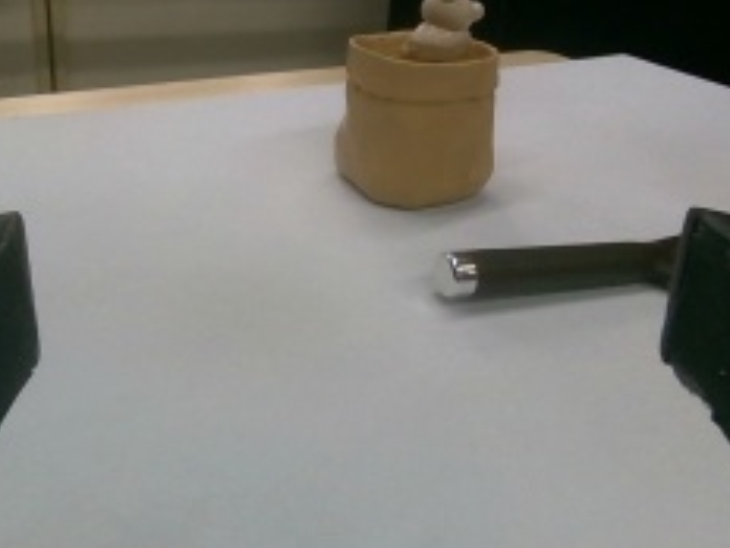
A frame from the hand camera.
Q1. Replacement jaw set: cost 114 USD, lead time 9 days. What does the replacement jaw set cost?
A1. 114 USD

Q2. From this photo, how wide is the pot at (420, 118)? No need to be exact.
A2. Around 8 centimeters.

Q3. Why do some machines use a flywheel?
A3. A flywheel stores rotational energy and smooths out changes in speed.

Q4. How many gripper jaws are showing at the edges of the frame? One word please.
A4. Two

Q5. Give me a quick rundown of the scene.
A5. A pale tabletop fills most of the view, with a tan container near the back that has a light, rounded object poking out of its top. A dark handle with a shiny end lies to the right, partly hidden by a gripper jaw. The background has a beige panel on the left and a dark area on the right.

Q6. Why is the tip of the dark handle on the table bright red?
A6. It isn't red; the tip of the dark handle is shiny silver.

